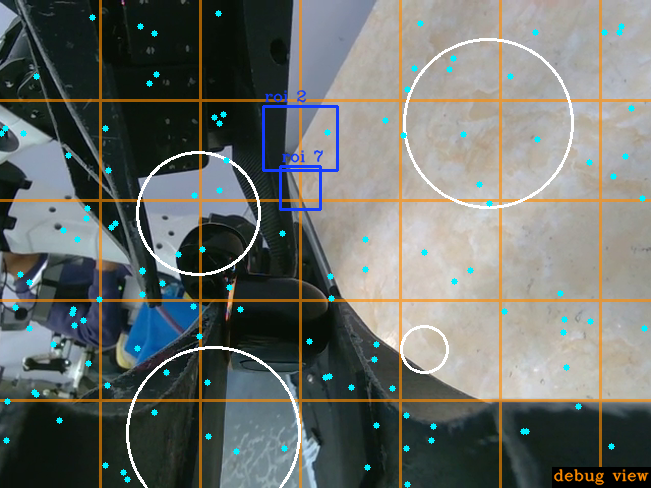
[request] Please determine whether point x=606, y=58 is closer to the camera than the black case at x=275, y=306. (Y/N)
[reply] N
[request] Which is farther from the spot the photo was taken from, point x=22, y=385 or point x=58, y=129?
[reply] Point x=22, y=385
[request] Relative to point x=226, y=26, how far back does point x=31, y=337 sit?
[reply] 2.57 m
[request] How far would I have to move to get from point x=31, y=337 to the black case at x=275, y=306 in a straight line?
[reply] 3.30 m
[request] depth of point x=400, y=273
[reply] 0.43 m
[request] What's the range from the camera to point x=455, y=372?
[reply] 0.34 m
